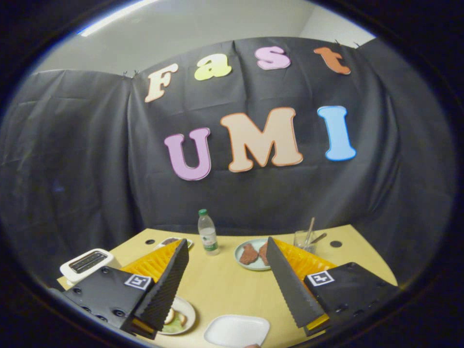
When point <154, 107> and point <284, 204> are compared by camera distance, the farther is point <154, 107>.
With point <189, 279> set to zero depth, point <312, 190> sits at 27.6 centimetres.
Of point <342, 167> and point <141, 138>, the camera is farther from point <141, 138>.
